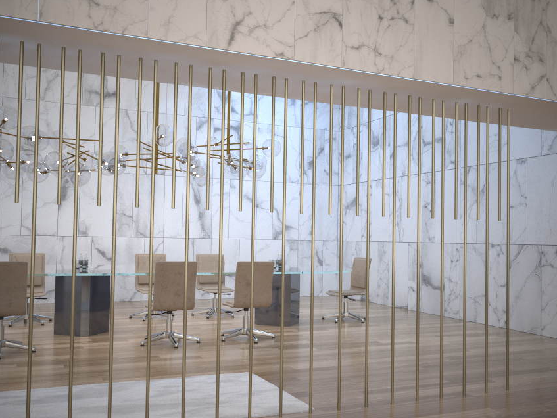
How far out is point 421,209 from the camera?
1057 centimetres

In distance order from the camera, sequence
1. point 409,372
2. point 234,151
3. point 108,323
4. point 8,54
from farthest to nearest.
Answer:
point 234,151, point 108,323, point 409,372, point 8,54

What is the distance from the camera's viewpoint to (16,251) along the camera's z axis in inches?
414

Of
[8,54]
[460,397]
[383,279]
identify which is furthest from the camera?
[383,279]

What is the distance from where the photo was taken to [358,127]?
178 inches

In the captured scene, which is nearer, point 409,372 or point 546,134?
point 409,372

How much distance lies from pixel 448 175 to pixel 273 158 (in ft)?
21.2

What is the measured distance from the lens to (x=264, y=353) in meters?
6.42

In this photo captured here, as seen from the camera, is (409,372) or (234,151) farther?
(234,151)

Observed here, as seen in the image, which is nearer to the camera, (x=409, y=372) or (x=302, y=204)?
(x=302, y=204)

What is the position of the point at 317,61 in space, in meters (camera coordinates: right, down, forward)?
(0.27, -1.03, 4.08)

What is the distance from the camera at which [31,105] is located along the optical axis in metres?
10.7

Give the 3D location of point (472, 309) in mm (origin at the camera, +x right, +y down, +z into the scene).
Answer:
(3094, 1611, 9313)

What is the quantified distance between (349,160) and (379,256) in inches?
94.1

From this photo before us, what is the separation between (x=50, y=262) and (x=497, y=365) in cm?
804

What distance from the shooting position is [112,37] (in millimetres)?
3592

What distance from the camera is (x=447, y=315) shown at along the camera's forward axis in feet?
32.3

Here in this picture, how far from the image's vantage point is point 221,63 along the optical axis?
4102mm

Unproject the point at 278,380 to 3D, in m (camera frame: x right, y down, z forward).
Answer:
(0.00, 1.55, 5.24)

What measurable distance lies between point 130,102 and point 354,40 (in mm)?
8085

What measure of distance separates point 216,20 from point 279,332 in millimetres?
5072

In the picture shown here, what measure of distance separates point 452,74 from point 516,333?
502 cm

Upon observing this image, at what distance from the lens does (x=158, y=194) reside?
38.1 ft
